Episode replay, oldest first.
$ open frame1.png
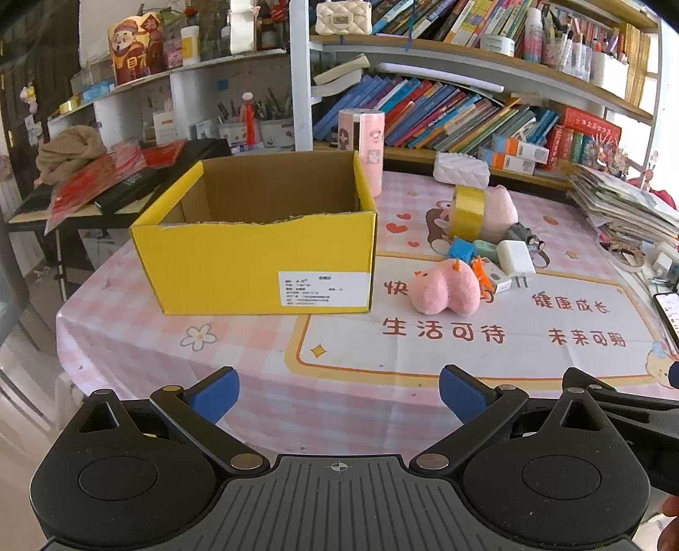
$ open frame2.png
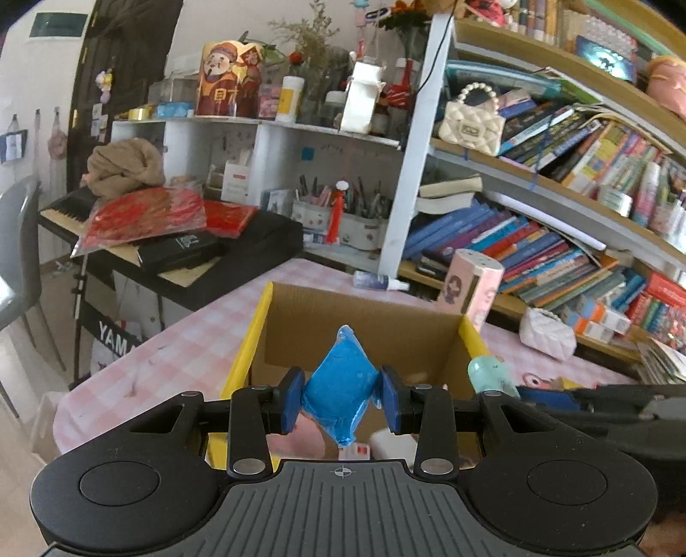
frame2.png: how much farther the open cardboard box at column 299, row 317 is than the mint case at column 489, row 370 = 0.19 m
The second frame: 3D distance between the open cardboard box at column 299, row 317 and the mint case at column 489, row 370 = 0.23 m
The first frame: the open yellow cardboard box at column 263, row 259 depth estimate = 0.29 m
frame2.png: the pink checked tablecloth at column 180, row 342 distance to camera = 0.39 m
